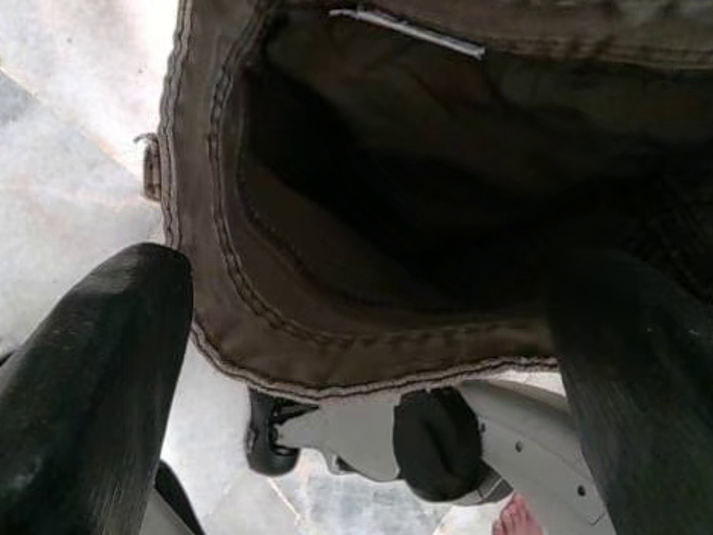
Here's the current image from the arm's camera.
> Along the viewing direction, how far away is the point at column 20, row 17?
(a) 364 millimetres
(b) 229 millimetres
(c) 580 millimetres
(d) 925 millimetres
c
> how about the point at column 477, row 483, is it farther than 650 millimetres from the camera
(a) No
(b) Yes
a
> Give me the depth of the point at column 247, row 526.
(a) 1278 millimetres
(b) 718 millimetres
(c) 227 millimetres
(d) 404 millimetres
b
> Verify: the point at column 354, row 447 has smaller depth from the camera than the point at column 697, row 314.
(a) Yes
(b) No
b
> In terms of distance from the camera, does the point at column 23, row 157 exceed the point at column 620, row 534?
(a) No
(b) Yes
b
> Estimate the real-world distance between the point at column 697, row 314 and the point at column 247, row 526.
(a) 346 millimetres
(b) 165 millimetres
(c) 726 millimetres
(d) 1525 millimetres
c
